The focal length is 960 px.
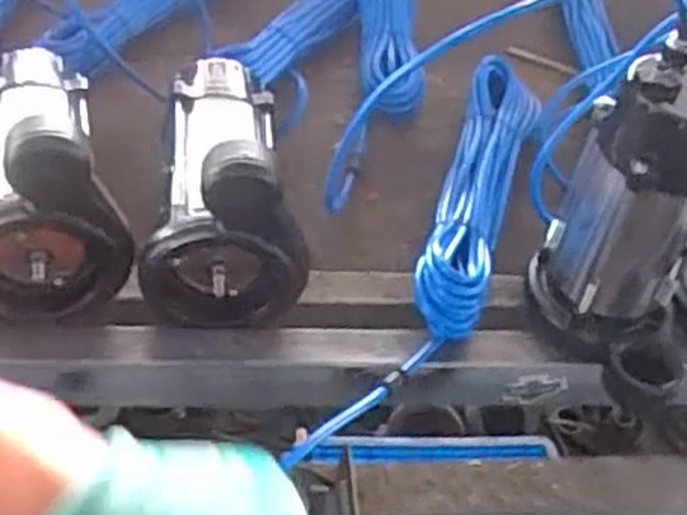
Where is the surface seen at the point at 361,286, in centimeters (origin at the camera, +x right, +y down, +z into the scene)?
(1.5, 2.4, 80.1)

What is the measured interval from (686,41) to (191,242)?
37.3 cm

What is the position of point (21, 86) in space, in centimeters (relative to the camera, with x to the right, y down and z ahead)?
(-25.7, -13.6, 76.9)

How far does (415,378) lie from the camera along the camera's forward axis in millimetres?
744

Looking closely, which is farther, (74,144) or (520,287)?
(520,287)

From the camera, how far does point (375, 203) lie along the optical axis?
3.201 ft

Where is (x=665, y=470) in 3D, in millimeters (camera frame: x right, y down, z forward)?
(236, 156, 707)

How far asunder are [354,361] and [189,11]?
440 mm

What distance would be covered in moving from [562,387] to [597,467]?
0.299 ft

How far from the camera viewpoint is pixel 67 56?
2.870ft

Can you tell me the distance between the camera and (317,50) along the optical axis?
114.8 cm

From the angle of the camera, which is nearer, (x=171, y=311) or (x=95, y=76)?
(x=171, y=311)

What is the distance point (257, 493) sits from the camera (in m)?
0.358

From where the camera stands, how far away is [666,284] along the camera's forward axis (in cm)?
75.4

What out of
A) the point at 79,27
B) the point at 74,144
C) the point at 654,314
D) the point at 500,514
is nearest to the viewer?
the point at 74,144

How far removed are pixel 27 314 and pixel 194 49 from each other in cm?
33.1

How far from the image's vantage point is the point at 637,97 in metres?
0.638

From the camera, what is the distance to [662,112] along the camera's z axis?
63.7 cm

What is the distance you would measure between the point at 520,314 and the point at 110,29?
0.474 m

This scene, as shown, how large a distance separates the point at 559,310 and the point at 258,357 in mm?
252

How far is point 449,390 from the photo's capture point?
762 millimetres

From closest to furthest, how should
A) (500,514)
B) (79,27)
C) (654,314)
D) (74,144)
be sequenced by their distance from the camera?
(74,144) < (500,514) < (654,314) < (79,27)

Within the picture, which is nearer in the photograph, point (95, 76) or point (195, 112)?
point (195, 112)
